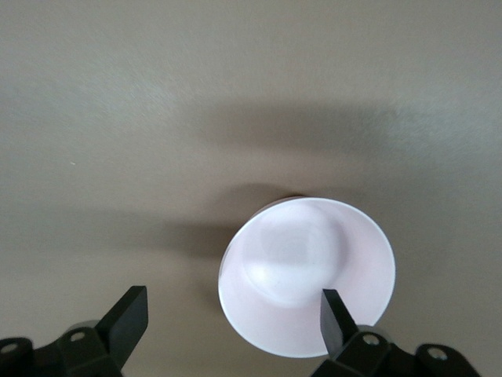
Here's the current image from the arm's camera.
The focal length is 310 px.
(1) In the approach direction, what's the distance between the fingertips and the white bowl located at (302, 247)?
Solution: That'd be 2.9 in.
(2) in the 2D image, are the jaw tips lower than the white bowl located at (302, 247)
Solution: Yes.
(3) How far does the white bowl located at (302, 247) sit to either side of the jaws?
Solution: 1.9 in to the right, roughly.
